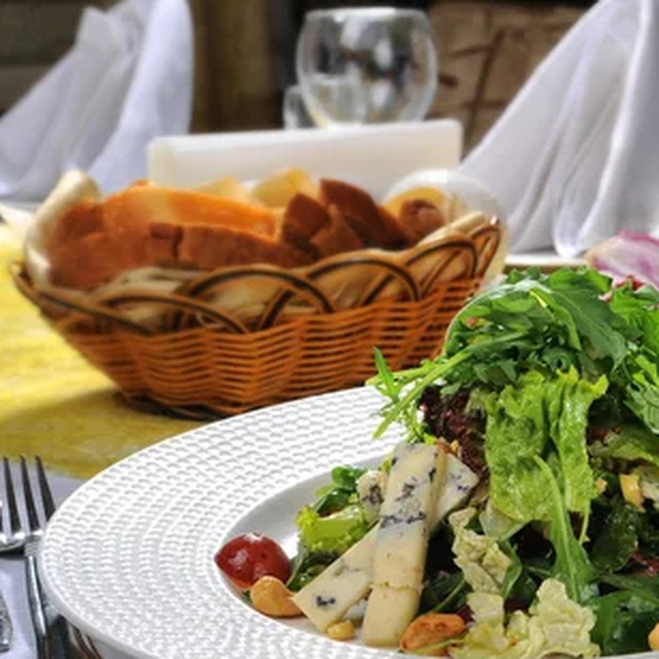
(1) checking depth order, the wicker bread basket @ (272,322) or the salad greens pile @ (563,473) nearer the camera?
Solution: The salad greens pile
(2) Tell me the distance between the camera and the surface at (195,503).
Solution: 32.7 inches
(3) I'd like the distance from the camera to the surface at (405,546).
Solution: 29.5 inches
